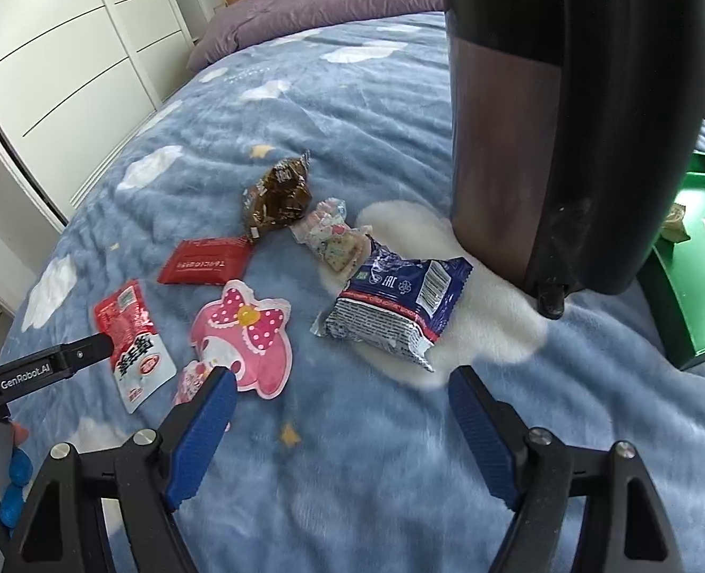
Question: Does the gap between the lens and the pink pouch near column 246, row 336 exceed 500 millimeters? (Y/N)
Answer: N

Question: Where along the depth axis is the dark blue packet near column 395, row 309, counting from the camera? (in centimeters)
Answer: 17.6 centimeters

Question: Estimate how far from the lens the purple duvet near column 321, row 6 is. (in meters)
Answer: 0.793 meters

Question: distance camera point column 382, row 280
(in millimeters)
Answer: 186 millimeters

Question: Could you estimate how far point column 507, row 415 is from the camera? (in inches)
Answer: 3.2 inches

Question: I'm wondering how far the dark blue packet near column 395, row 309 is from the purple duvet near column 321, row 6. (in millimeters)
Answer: 1135 millimeters

